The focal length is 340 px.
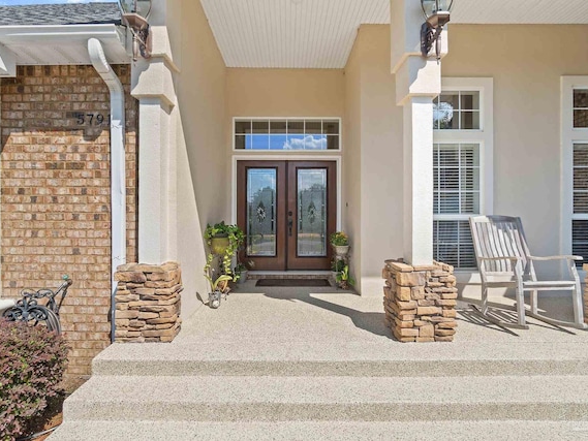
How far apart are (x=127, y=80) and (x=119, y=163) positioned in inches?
33.6

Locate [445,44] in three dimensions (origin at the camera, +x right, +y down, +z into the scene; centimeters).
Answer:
(133, -154, 302)

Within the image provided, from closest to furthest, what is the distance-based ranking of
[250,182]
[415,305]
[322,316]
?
1. [415,305]
2. [322,316]
3. [250,182]

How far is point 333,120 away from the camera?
6.01 meters

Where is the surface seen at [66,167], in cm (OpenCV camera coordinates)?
(-232, -54, 344)

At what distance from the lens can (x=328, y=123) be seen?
238 inches

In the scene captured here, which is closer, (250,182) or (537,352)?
(537,352)

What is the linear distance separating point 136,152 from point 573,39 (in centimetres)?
573

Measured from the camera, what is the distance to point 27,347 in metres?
2.50

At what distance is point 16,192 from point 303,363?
10.9ft

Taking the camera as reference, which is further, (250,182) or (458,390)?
(250,182)

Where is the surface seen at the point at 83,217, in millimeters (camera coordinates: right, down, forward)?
(-2149, -32, 3433)

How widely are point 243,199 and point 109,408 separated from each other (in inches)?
161

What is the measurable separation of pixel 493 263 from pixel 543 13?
10.8 ft

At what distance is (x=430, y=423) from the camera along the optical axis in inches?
92.2

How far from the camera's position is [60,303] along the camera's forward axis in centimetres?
343

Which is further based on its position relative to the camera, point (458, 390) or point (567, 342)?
point (567, 342)

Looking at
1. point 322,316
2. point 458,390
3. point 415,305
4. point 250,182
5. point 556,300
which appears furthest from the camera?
point 250,182

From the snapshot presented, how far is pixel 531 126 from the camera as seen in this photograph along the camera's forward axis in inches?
184

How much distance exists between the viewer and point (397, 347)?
9.47 ft

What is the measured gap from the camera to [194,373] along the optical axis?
2.66 meters

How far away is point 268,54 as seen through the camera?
539 cm

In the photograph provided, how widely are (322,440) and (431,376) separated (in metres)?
1.04
